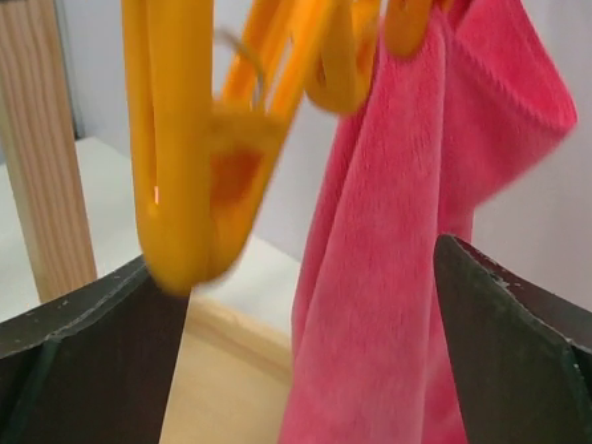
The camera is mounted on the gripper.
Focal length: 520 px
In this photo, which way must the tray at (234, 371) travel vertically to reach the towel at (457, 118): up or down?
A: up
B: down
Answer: A
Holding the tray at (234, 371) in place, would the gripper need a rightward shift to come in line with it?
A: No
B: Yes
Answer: A
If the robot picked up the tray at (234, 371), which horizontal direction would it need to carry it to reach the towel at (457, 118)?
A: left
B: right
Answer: B
